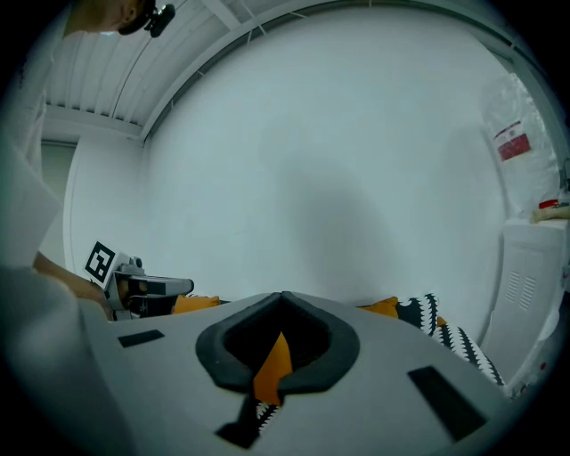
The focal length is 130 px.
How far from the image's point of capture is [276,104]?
53.9 centimetres

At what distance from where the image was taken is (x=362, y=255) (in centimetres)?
43.0

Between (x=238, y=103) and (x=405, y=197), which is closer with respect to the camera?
(x=405, y=197)

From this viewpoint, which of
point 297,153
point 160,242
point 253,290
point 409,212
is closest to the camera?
point 409,212

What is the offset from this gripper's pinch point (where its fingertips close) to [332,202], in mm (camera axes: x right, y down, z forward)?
(182, -135, 361)

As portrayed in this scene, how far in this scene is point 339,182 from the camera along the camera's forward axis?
45.4cm

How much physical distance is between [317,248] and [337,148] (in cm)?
39.0

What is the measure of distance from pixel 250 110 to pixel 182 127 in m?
0.863

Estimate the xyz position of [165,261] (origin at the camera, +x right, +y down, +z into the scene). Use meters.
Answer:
(-1.100, 0.336, 0.984)

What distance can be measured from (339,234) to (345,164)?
25.8cm

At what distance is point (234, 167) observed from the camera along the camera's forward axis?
0.643 meters

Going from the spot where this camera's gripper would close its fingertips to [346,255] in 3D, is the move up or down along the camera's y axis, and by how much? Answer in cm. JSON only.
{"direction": "down", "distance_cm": 5.5}

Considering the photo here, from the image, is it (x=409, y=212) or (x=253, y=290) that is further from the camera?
(x=253, y=290)

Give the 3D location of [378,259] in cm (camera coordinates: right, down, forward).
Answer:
(33.0, 12.0, 40.5)

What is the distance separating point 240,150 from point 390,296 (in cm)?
92.4

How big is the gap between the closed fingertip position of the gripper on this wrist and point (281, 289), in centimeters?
50.5

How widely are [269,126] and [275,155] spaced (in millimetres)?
168

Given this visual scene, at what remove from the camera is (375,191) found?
40.5 cm

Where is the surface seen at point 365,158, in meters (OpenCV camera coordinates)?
(0.292, -0.238, 0.411)

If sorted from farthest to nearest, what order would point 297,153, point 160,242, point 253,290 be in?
point 160,242 → point 253,290 → point 297,153

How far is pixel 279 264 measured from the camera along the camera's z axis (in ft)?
1.835

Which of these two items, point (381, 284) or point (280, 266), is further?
point (280, 266)

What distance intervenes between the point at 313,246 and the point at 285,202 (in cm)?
20.7

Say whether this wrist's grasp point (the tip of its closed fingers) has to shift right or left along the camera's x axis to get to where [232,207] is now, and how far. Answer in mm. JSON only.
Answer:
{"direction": "left", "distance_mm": 257}

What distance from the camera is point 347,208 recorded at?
0.447m

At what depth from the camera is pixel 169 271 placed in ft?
3.147

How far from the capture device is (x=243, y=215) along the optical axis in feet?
2.054
